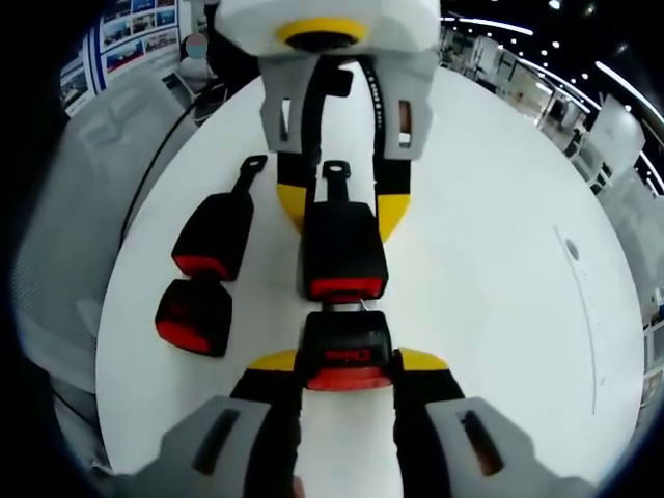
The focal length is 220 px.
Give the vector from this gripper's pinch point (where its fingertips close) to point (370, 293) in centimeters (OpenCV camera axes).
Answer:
(1.6, -3.7, 0.6)

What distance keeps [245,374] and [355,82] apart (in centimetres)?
60.3

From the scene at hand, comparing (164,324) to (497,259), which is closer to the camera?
(164,324)

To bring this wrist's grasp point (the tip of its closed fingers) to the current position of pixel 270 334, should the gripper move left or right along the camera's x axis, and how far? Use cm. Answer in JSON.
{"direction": "left", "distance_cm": 4.9}

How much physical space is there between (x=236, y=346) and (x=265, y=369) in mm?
61

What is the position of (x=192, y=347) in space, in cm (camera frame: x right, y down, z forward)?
(-8.9, 5.7, 10.3)

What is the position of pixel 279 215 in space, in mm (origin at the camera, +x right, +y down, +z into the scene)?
(-51, -33, 185)

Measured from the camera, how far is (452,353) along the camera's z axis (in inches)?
5.12

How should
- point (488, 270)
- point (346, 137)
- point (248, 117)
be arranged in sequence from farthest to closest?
point (248, 117) > point (346, 137) > point (488, 270)

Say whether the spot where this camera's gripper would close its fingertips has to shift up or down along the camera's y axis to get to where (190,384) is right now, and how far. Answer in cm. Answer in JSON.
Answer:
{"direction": "down", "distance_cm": 3.0}

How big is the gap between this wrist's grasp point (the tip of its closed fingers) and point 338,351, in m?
0.02

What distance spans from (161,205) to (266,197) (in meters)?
0.14

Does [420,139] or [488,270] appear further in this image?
[488,270]

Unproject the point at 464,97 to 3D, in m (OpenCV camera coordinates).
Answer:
(0.433, -0.538, 0.519)

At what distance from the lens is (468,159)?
265 mm

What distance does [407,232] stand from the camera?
0.18 metres

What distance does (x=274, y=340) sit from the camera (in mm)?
131

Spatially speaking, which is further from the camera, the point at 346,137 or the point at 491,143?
the point at 491,143

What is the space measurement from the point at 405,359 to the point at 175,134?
427mm

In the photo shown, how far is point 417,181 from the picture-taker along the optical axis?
0.725ft

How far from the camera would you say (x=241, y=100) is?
1.156 ft

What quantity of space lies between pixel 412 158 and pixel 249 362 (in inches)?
6.23

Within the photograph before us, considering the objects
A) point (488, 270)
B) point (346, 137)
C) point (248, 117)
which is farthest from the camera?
point (248, 117)

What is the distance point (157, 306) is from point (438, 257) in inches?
9.50

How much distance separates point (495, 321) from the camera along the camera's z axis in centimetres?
14.2

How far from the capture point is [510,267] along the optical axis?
0.559ft

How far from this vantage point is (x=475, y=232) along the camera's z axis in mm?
188
